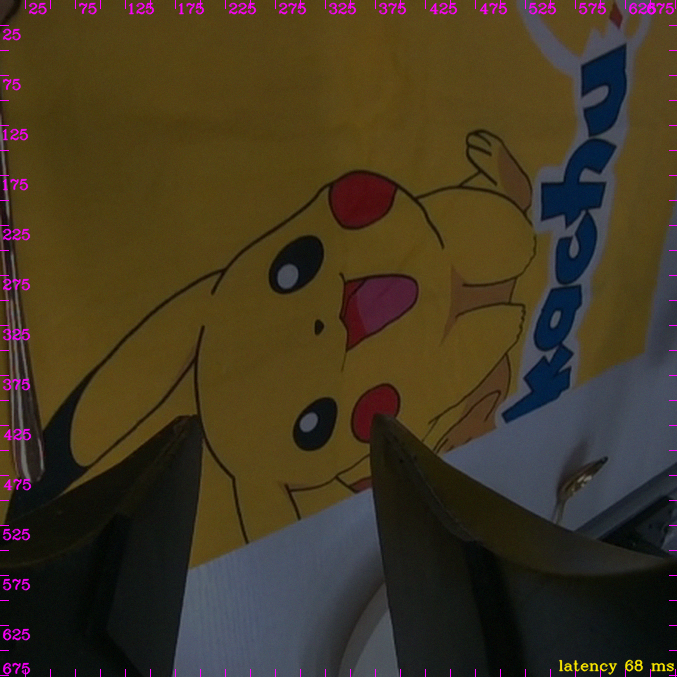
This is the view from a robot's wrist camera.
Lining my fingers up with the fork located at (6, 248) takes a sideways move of 9.2 cm left.
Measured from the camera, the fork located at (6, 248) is 19.7 cm away.
